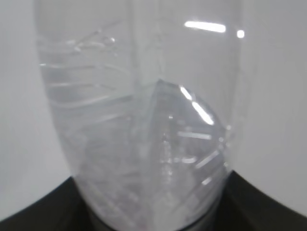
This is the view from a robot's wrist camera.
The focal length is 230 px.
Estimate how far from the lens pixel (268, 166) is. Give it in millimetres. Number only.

303

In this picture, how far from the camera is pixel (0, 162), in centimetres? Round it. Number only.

26

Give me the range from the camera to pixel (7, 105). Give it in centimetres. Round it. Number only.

28

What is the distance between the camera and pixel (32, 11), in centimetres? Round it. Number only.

34

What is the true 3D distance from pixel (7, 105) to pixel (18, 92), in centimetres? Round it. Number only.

3

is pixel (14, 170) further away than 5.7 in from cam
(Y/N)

Y

